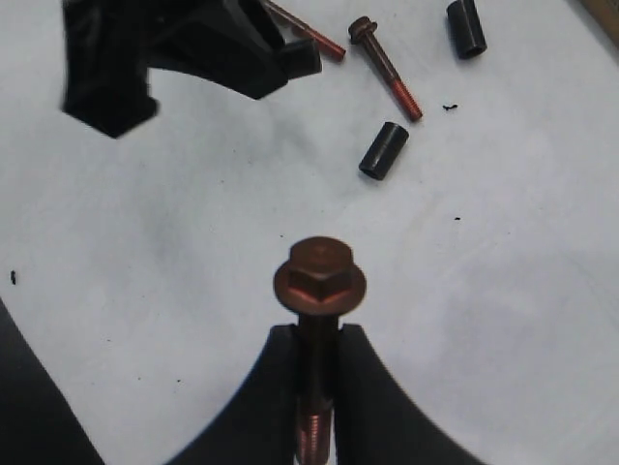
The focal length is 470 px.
Query: What depth would a depth sensor at the camera report for the surface at (182, 186)? Use mm.
Result: The camera's distance to the surface at (182, 186) comes out to 301 millimetres.
Query: depth of the surface at (413, 317)
Use mm.
Result: The depth of the surface at (413, 317) is 295 millimetres.
Query: How much distance separates the camera from the surface at (188, 122)? Use mm.
Result: The distance between the lens and the surface at (188, 122) is 306 millimetres.
Query: How far is the surface at (262, 154) from me, looking through this camera? Use mm.
Result: The camera is separated from the surface at (262, 154) by 304 millimetres.
